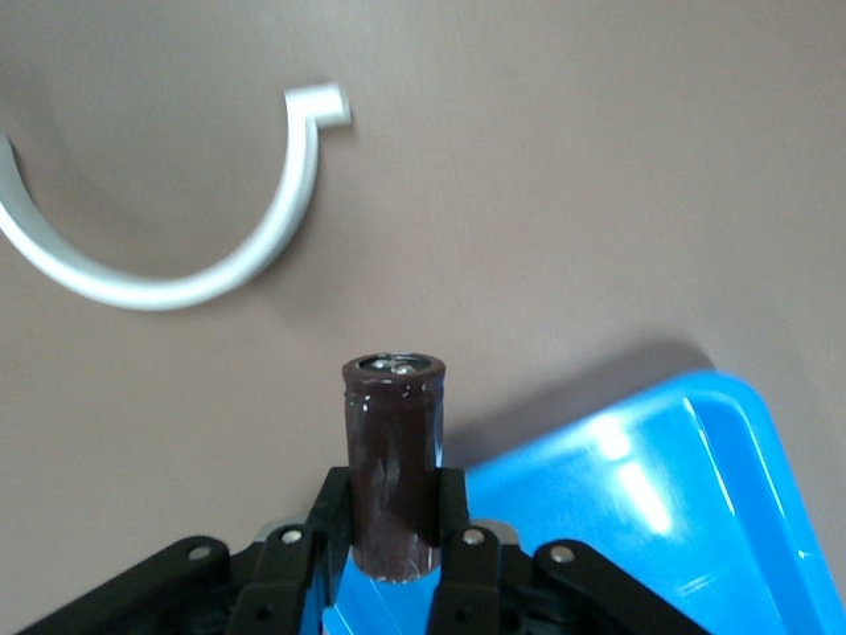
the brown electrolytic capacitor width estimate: 2.6 cm
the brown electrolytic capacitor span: 6.6 cm
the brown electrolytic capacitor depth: 14.3 cm
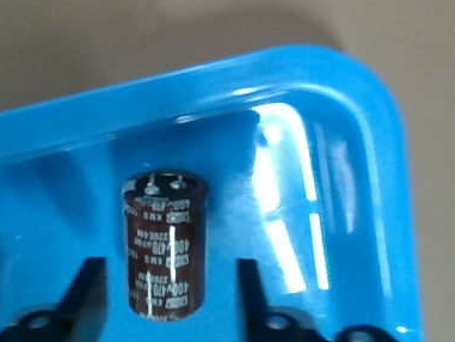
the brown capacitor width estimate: 2.5 cm
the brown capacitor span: 4.9 cm
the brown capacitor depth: 14.4 cm
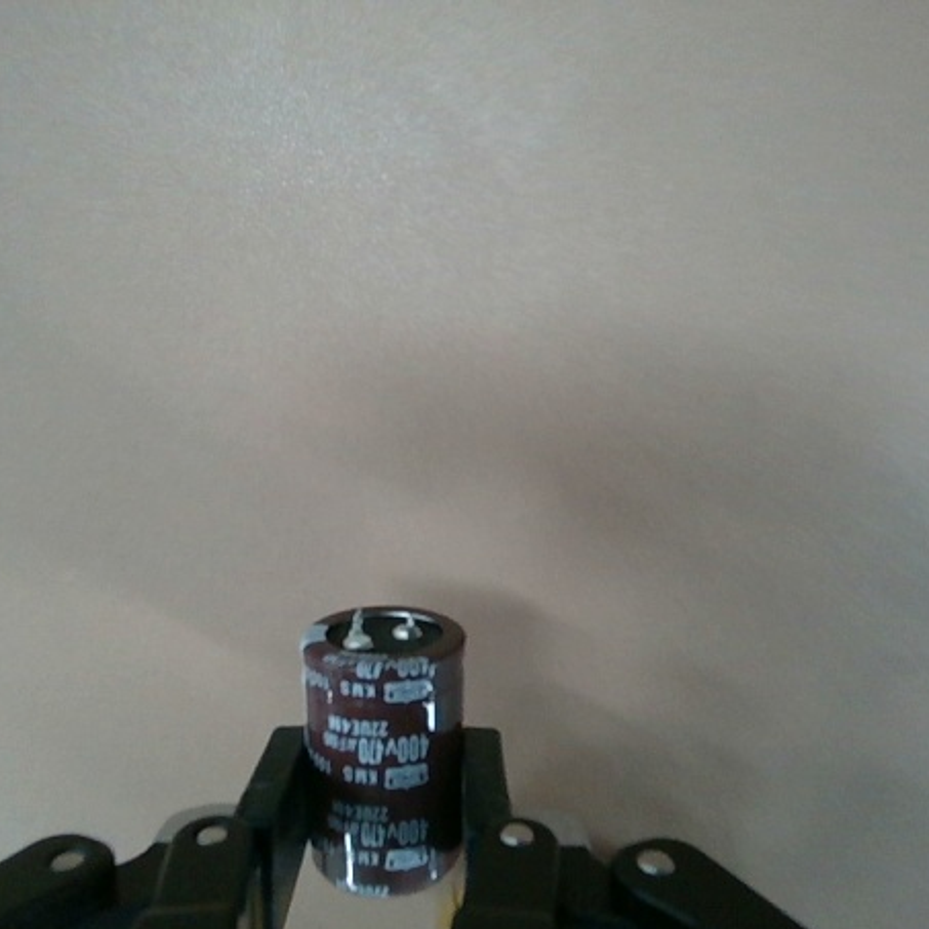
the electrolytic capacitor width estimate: 2.8 cm
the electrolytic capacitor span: 5.1 cm
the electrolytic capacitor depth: 13.7 cm
